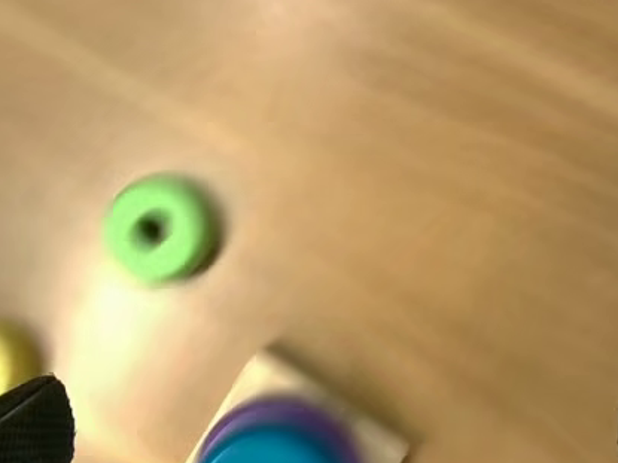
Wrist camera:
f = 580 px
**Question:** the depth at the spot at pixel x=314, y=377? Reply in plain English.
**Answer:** It's roughly 29.1cm from the lens.

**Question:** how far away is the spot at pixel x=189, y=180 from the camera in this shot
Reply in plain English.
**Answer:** 30.0cm or so.

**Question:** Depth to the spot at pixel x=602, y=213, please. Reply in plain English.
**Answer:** 27.2cm from the camera.

